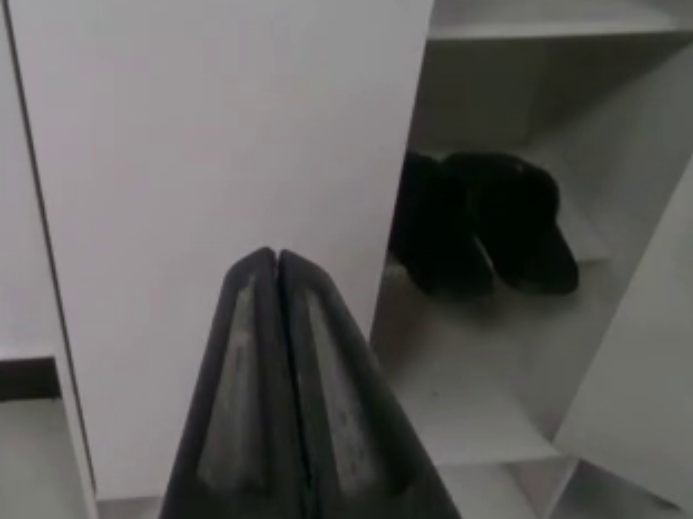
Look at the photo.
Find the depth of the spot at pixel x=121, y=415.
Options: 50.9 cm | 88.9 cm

50.9 cm

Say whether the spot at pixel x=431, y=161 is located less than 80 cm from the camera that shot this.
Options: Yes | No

Yes

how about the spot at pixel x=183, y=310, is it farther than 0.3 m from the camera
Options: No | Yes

Yes

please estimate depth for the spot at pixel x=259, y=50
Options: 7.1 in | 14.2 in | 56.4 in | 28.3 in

14.2 in

